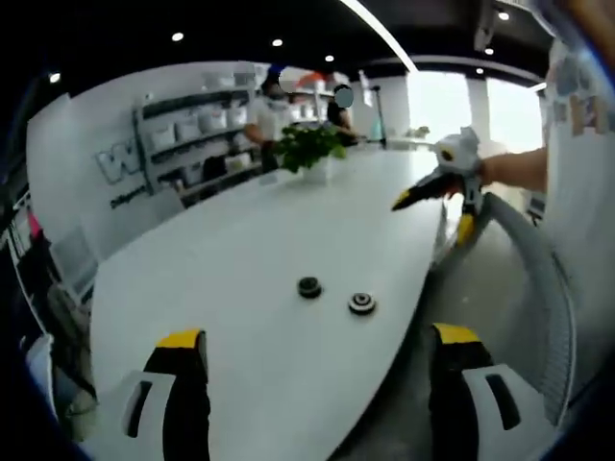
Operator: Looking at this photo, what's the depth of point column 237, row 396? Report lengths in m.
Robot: Approx. 0.199 metres.
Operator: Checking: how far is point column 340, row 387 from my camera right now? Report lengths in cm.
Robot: Approx. 20.4 centimetres.
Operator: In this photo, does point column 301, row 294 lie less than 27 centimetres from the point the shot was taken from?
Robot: No.
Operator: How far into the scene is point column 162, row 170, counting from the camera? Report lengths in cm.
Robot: Approx. 195.0 centimetres.
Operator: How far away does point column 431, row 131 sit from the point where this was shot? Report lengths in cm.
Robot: Approx. 387.0 centimetres.
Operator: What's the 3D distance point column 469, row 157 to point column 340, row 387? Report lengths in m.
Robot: Approx. 0.378 metres.
